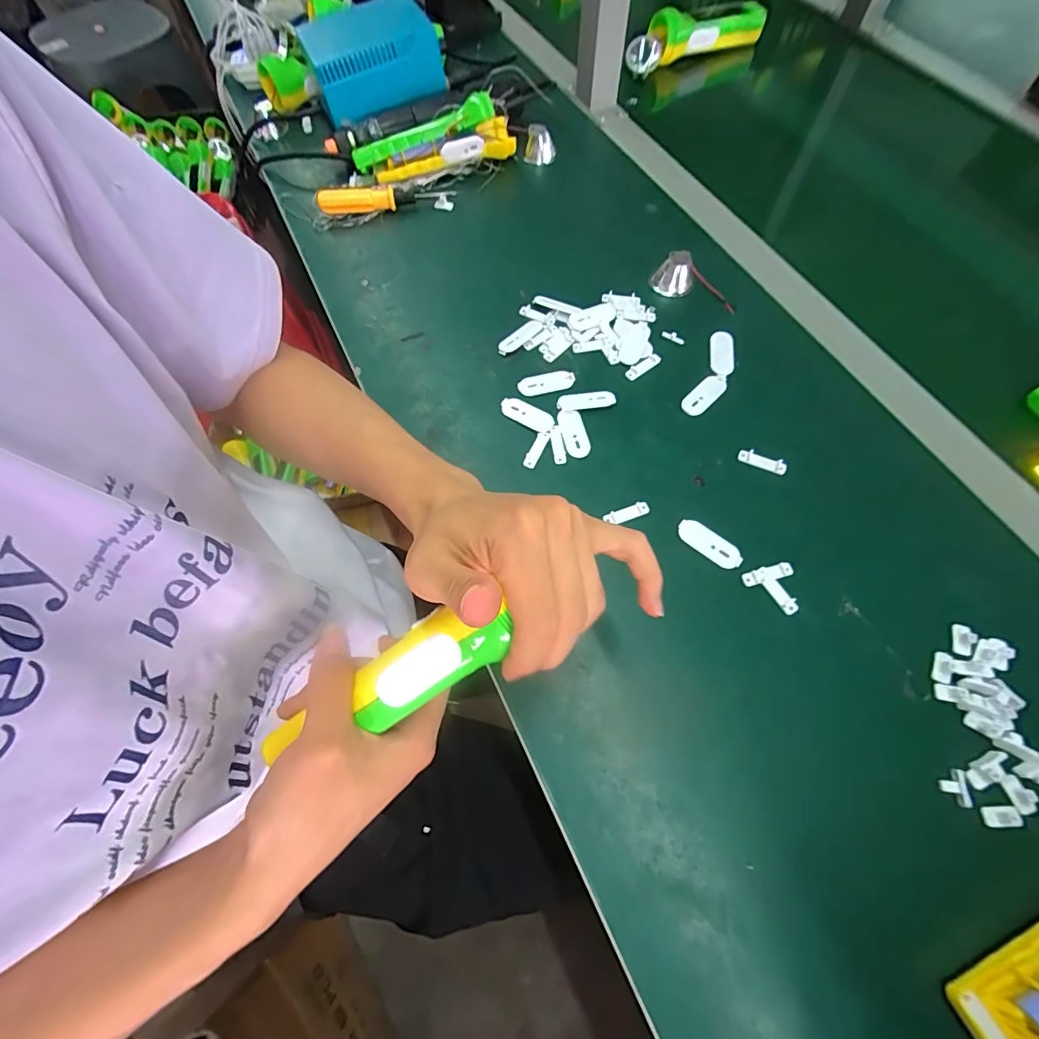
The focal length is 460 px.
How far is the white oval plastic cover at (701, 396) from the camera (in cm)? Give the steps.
Edges: (723, 376), (686, 414)
Real size: about 4.6 cm
Size in the image = sqrt((723 - 686)^2 + (414 - 376)^2) = 53 px
Distance from the camera = focal length * real size / size in the image = 460 * 4.6 / 53 = 39.9 cm
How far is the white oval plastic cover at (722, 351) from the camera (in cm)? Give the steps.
Edges: (722, 330), (723, 377)
Real size: about 4.2 cm
Size in the image = sqrt((723 - 722)^2 + (377 - 330)^2) = 47 px
Distance from the camera = focal length * real size / size in the image = 460 * 4.2 / 47 = 41.1 cm
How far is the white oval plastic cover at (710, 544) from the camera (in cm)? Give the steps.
Edges: (679, 523), (741, 565)
Real size: about 5.6 cm
Size in the image = sqrt((741 - 679)^2 + (565 - 523)^2) = 75 px
Distance from the camera = focal length * real size / size in the image = 460 * 5.6 / 75 = 34.3 cm
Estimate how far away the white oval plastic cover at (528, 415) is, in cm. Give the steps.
Edges: (501, 402), (553, 428)
Real size: about 5.0 cm
Size in the image = sqrt((553 - 501)^2 + (428 - 402)^2) = 58 px
Distance from the camera = focal length * real size / size in the image = 460 * 5.0 / 58 = 39.7 cm
